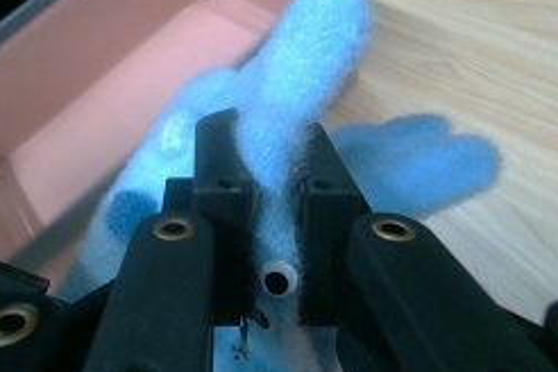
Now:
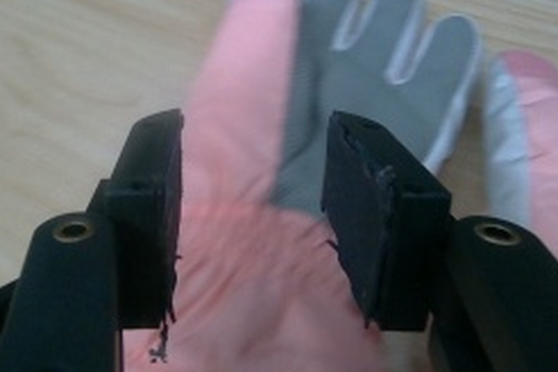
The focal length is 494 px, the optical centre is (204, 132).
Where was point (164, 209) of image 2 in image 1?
on the gripper
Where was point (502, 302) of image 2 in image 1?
on the gripper
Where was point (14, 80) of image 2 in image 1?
[538, 279]
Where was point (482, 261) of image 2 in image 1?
on the gripper
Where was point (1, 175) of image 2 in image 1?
out of view
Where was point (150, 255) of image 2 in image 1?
on the gripper
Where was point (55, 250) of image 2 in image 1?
on the gripper
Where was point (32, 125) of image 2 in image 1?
out of view
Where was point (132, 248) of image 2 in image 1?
on the gripper
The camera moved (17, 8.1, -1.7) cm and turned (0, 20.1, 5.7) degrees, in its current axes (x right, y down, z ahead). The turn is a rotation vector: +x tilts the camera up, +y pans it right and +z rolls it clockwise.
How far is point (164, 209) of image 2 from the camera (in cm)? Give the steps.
In image 1: it moves with the camera, so can't triangulate
Depth ≈ 7.8 cm
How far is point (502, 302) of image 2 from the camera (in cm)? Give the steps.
In image 1: it moves with the camera, so can't triangulate
Depth ≈ 5.6 cm
